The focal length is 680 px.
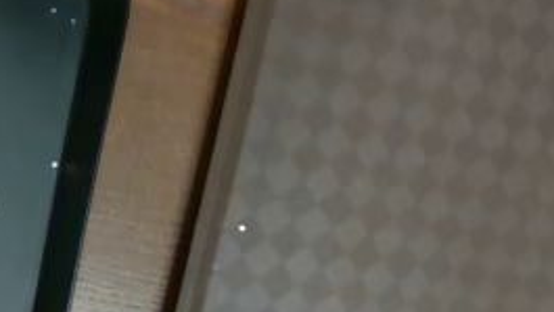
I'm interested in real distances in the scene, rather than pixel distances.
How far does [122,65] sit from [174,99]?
2.4 cm

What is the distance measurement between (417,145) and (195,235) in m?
0.102

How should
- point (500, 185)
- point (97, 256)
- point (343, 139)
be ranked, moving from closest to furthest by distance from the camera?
1. point (97, 256)
2. point (343, 139)
3. point (500, 185)

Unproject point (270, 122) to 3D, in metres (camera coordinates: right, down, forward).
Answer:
(-0.004, -0.013, 0.276)

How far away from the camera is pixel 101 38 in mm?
247

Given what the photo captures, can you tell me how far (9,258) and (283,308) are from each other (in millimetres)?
115

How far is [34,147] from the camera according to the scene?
0.246m

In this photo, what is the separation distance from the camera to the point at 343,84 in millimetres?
285

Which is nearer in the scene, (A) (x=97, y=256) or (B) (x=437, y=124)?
(A) (x=97, y=256)

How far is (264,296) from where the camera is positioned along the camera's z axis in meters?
0.285

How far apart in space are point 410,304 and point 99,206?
0.471 ft

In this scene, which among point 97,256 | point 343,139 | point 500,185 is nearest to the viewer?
point 97,256

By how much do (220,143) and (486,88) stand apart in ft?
0.389

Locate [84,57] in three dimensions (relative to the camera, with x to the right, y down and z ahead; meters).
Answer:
(-0.073, -0.037, 0.248)

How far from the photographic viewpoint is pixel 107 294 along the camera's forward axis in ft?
0.866

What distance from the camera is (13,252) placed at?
0.247 metres

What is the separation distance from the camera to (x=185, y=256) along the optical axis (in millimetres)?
273

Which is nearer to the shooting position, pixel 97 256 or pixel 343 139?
pixel 97 256

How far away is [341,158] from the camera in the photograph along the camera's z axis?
0.289 meters

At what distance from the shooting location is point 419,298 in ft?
1.018

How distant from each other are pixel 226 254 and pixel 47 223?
0.241ft

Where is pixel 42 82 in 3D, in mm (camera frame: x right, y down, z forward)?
(-88, -27, 244)
